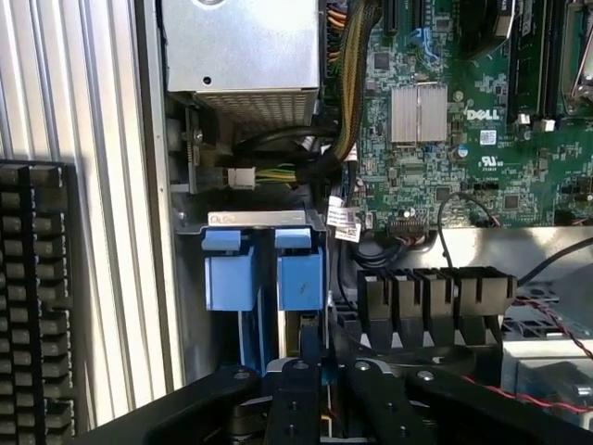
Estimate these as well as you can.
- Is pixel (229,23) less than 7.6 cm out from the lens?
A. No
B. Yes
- A
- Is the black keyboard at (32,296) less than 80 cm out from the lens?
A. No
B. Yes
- B
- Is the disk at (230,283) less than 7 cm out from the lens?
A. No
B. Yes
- A
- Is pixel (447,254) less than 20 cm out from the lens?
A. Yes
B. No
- B
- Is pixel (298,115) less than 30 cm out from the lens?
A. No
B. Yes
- B
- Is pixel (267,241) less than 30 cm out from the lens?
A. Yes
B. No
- A
